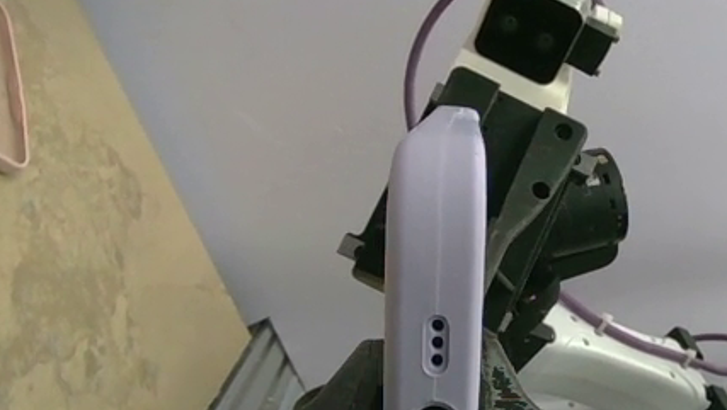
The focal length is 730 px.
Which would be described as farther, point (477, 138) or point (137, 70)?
point (137, 70)

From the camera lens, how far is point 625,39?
0.729 meters

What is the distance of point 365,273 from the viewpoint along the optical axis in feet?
1.000

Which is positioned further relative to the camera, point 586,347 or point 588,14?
point 586,347

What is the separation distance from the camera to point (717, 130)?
73.8cm

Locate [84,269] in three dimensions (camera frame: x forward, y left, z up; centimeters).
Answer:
(54.6, 19.3, -4.6)

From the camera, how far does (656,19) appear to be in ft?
2.370

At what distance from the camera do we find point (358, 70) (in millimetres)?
762

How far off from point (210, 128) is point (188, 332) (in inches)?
9.05

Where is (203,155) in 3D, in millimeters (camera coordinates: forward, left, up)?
(794, 162, 50)

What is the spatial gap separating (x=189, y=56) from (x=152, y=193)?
0.504 feet

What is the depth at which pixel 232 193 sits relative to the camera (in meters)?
0.800

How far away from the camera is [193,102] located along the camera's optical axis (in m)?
0.784

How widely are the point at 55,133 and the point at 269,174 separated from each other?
0.244m

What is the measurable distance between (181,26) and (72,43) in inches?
4.57

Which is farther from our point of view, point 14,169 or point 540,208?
point 14,169

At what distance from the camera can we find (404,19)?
748mm

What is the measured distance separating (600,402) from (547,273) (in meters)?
0.143

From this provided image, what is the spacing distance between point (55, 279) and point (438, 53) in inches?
16.45

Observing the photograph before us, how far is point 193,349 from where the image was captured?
0.647 meters

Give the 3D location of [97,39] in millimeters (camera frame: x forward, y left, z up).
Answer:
(774, 258, 163)

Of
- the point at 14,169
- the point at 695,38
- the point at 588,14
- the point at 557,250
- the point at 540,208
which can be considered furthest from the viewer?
the point at 695,38

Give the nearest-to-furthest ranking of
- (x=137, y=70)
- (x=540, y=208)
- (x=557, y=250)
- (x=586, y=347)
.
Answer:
1. (x=540, y=208)
2. (x=557, y=250)
3. (x=586, y=347)
4. (x=137, y=70)
